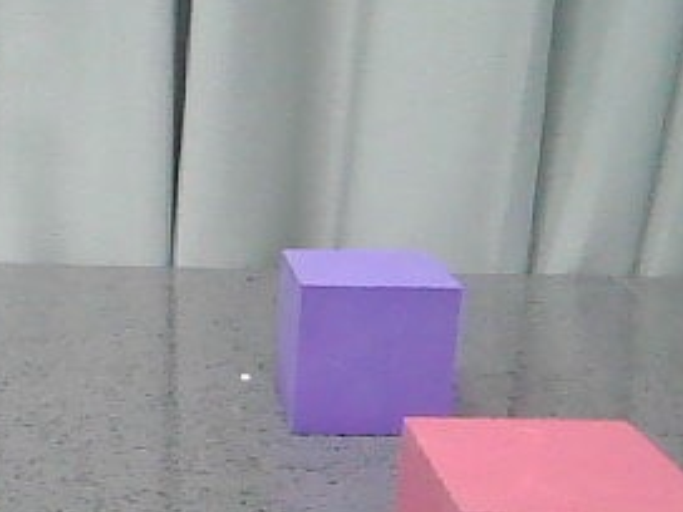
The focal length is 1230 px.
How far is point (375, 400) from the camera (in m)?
0.47
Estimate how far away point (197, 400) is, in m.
0.51
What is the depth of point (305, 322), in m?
0.46
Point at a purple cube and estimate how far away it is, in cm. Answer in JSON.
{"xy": [370, 320], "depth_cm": 46.3}
